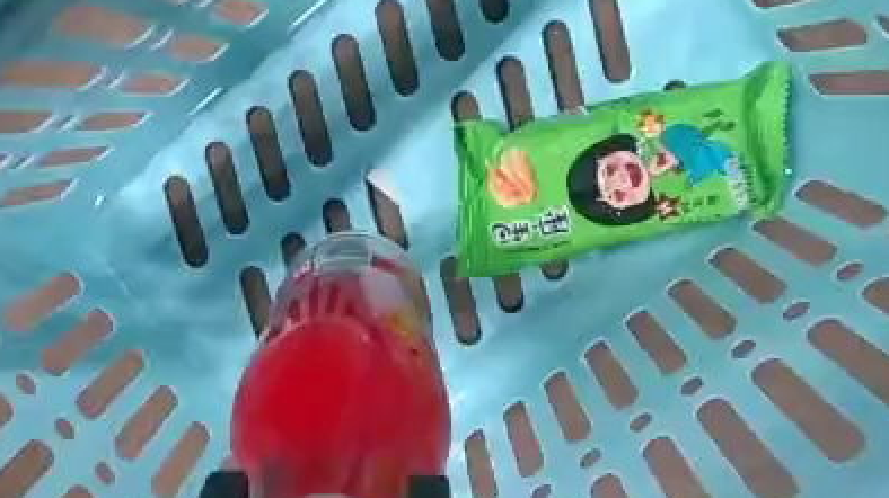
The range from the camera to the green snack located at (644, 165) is 30.9 cm.
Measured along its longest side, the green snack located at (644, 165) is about 11.8 cm.
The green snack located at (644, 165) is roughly 4.9 cm across.
